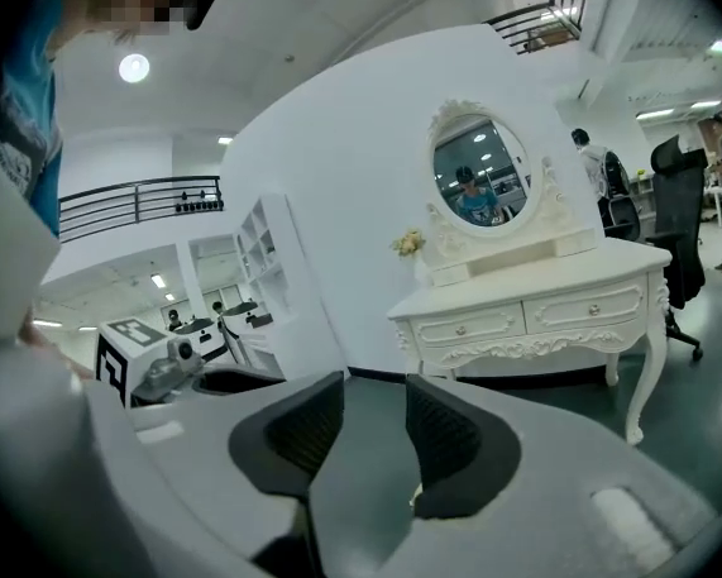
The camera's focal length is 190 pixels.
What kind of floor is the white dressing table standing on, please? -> A smooth, dark green floor
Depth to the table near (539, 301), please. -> Looks like 41.3 centimetres.
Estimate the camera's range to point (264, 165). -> Its depth is about 175.0 centimetres.
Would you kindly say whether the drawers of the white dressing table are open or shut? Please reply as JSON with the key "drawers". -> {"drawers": "shut"}
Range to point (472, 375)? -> 103.1 centimetres or so.
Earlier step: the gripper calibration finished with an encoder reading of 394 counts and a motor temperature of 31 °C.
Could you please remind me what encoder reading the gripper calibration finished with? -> 394 counts
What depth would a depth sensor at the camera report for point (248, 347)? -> It's 194.7 centimetres away.
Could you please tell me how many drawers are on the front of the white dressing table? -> Two drawers
